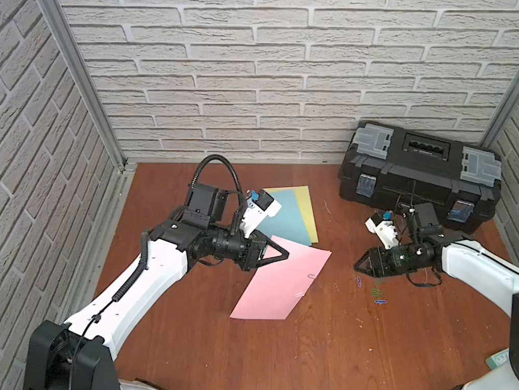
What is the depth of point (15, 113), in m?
0.77
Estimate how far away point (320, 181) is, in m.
1.19
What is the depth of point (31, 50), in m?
0.82
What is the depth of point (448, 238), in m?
0.68
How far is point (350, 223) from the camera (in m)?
1.09
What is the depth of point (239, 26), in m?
0.93
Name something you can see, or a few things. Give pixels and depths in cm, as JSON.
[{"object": "black plastic toolbox", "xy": [464, 179], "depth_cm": 95.2}]
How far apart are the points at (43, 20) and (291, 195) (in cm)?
77.1
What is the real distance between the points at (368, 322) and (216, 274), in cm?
40.3
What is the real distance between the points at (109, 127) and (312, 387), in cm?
93.1
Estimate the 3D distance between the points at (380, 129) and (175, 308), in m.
0.73
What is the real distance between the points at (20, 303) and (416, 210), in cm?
85.6
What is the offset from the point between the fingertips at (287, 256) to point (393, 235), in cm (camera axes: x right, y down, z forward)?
24.1, -3.2, 9.4
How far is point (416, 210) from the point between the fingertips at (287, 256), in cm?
27.6
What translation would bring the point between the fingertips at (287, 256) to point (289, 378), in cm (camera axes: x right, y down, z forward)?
0.5, 28.0, 7.2
